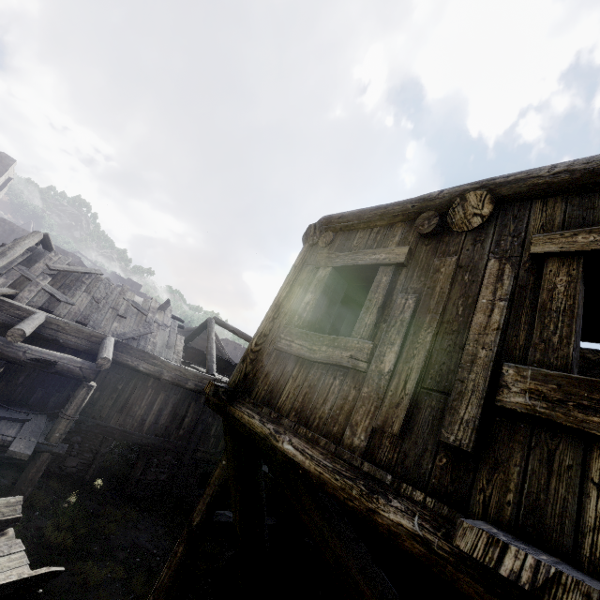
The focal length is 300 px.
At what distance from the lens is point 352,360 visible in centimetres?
282

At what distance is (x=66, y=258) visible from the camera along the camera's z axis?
14266 mm

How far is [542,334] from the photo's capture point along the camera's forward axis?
2033mm

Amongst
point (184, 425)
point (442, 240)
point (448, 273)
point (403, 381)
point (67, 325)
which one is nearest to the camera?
point (403, 381)

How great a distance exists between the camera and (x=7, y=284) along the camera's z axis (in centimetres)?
1090

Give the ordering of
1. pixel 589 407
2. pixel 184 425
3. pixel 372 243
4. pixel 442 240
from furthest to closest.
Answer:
pixel 184 425 > pixel 372 243 > pixel 442 240 > pixel 589 407

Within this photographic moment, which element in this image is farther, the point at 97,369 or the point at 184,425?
the point at 184,425

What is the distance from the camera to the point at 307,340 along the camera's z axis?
335cm

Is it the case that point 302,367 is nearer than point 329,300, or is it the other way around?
point 302,367

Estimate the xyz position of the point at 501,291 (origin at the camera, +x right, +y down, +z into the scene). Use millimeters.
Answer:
(1575, -70, 2350)

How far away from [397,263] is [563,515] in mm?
2209

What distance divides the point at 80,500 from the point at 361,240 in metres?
12.6

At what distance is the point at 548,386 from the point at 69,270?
16.8 meters

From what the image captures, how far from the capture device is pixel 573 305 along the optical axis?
1.99 meters

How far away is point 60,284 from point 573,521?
52.9 ft

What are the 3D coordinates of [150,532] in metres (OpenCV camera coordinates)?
(-5.14, 8.01, 10.31)

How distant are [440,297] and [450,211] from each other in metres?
1.01

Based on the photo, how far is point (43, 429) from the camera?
30.2 ft

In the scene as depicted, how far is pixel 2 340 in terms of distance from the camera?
8.27m

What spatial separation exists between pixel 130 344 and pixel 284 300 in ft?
36.3

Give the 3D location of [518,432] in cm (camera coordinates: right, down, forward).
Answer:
(134, 81, 184)

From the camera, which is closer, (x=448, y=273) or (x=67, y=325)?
(x=448, y=273)

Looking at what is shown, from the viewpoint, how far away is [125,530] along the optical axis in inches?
386
